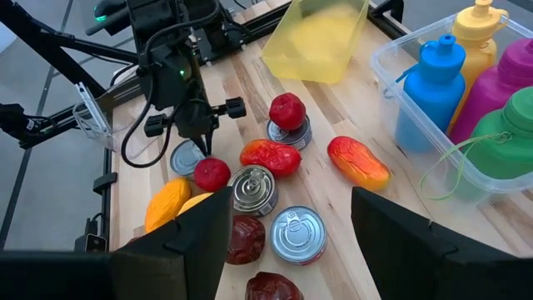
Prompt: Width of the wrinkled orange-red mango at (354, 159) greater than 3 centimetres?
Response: Yes.

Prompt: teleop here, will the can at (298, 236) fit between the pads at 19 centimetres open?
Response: Yes.

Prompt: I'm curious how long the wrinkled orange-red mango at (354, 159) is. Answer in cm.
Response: About 11.3 centimetres.

